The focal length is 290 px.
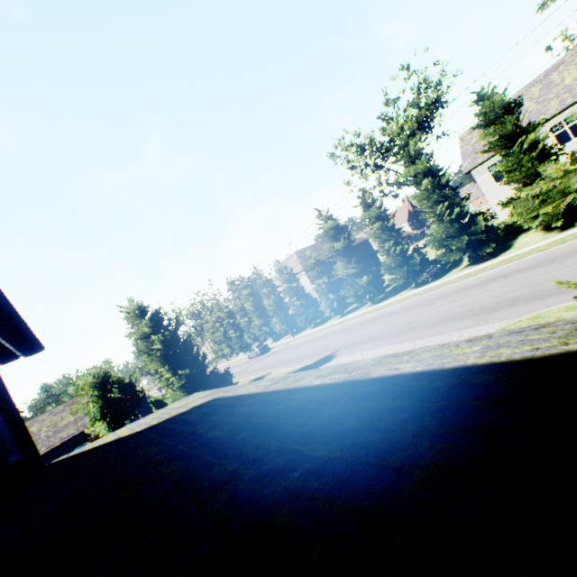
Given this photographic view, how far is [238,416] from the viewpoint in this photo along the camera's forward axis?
14.1 ft

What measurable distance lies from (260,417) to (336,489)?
7.78 ft

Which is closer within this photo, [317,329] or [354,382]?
[354,382]

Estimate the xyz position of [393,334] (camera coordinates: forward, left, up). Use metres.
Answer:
(16.77, -6.10, -2.70)

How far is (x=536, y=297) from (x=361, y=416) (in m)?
12.9

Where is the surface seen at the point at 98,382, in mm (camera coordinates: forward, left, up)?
(21594, 14205, -7052)

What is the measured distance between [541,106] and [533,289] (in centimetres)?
2383

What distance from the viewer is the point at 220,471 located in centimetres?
229

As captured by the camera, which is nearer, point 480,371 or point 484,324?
point 480,371

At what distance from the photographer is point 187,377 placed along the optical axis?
18672 millimetres

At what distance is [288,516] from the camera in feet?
4.50

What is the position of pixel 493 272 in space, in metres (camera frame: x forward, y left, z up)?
(18.12, -12.89, 0.99)

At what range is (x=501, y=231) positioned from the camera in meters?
24.7

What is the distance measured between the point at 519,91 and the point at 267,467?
133ft

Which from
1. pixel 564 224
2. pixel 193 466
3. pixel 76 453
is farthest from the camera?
pixel 564 224

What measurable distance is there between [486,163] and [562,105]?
6.17 metres

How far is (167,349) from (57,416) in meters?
30.3

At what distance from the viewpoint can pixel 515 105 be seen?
18.4 meters

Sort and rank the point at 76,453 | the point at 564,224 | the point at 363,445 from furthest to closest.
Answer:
the point at 564,224 → the point at 76,453 → the point at 363,445

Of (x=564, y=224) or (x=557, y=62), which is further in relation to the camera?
(x=557, y=62)

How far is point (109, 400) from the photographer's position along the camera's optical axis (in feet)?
72.3

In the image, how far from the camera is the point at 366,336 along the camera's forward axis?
19750mm

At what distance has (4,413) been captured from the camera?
6.09 m
